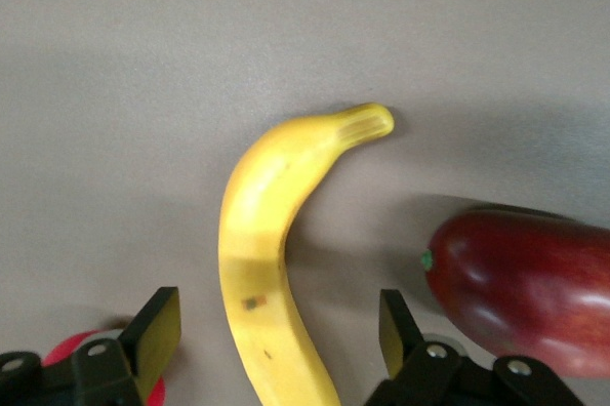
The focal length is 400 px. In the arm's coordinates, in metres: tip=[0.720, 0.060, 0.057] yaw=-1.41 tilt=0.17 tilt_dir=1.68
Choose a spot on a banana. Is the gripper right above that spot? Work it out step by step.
Banana: at (285, 165)
Where the gripper would land: (303, 267)
Offset right in the image ≈ -0.002 m
Offset up in the image ≈ 0.060 m
Image right, in the arm's axes = (cos(yaw), sin(yaw)) = (cos(-1.41), sin(-1.41)) = (0.160, -0.987)
Image up, in the arm's axes = (-sin(yaw), cos(yaw)) = (0.987, 0.160)
Move = offset right × image right + offset up × image up = -0.002 × (0.160, -0.987) + 0.060 × (0.987, 0.160) = (0.059, 0.012) m
Goal = tip + move = (0.720, 0.060) + (0.059, 0.012) = (0.779, 0.072) m
Length of the move = √(0.059² + 0.012²) = 0.060 m
Lined up (within 0.02 m)? 0.060 ≥ 0.02, so no
